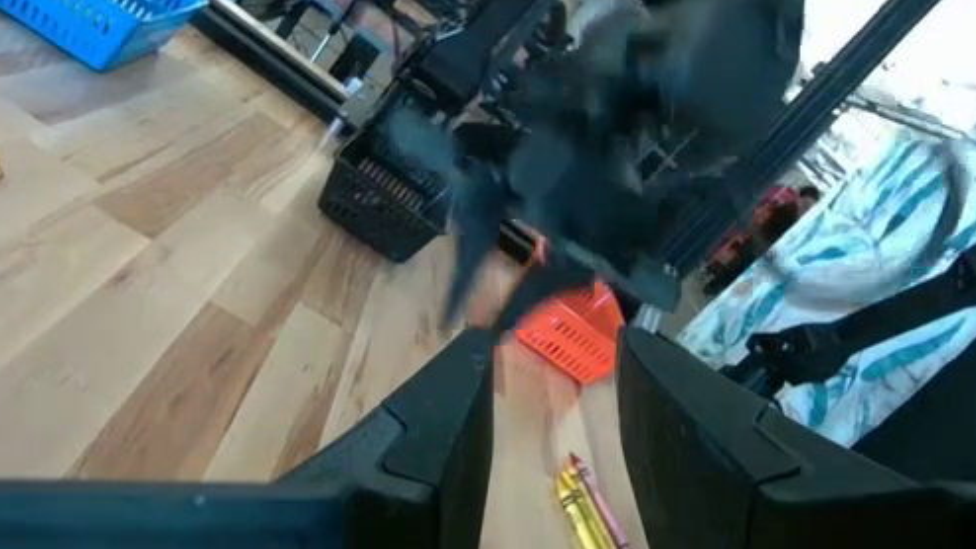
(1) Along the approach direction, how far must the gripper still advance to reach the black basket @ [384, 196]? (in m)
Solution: The black basket @ [384, 196]: 0.412 metres.
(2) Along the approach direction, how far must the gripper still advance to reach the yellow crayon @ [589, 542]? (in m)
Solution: The yellow crayon @ [589, 542]: 0.241 metres.
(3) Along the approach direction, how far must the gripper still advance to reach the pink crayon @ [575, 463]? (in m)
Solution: The pink crayon @ [575, 463]: 0.304 metres.
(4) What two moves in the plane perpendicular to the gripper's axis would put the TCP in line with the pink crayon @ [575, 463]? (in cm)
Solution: In the gripper's frame, pointing the fingers straight at the pink crayon @ [575, 463] calls for a shift of 4.3 centimetres to the right and 26.4 centimetres down.
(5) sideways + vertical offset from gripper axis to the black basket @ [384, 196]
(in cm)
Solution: The in-plane displacement from the gripper axis to the black basket @ [384, 196] amounts to 11.1 centimetres to the left and 8.5 centimetres down.
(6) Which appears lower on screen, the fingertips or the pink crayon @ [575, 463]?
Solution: In the photo, the pink crayon @ [575, 463] appears lower than the fingertips.
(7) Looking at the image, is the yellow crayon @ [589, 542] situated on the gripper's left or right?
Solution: It's right for the yellow crayon @ [589, 542].
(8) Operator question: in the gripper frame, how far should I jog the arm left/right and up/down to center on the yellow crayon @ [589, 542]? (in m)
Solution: Move 0.046 metres to the right and 0.279 metres down.
